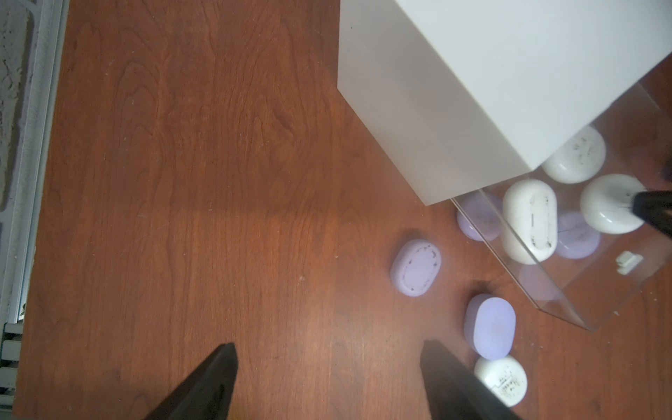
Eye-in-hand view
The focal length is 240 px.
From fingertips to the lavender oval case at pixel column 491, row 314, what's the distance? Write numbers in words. Nine inches.
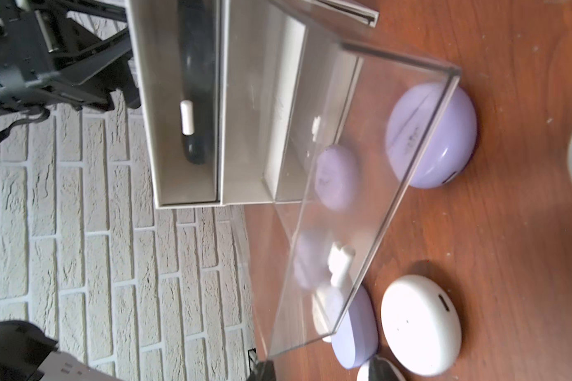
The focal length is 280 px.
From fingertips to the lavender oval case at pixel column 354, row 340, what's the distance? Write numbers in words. Four inches.
